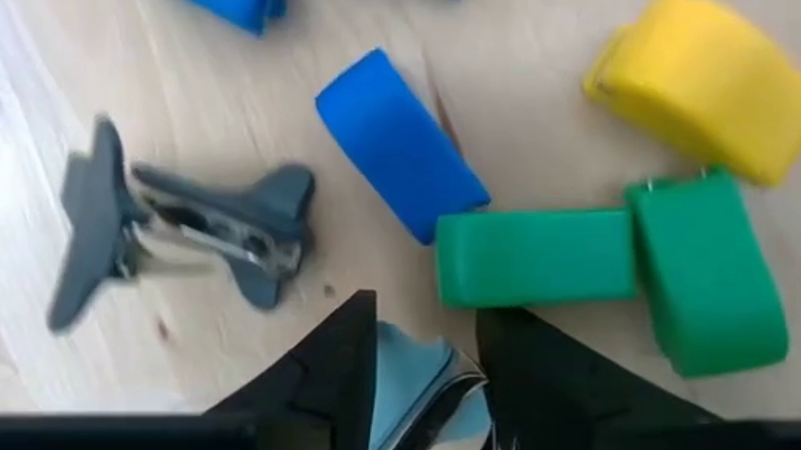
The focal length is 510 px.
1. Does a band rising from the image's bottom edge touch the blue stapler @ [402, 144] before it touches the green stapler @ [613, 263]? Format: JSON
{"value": "no"}
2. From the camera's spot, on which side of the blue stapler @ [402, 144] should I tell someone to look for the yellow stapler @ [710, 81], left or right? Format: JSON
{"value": "right"}
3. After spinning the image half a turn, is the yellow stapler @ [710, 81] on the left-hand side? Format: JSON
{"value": "yes"}
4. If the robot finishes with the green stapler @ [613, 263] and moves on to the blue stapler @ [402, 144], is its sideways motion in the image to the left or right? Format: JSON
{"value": "left"}
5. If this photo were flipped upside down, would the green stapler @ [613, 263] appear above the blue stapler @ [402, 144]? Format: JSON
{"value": "yes"}
